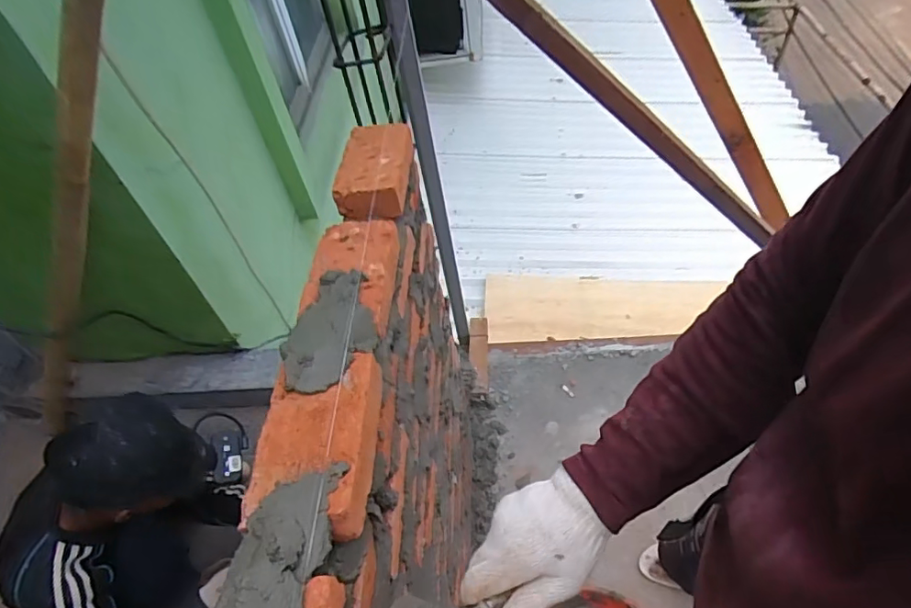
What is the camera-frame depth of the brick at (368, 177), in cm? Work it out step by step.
Edges: (373, 125), (373, 219)
True span across the view: about 14.7 cm
Apparent span = 219 - 125 = 94 px
Focal length: about 540 px
Distance from the camera = focal length * true span / apparent span = 540 * 14.7 / 94 = 84.4 cm
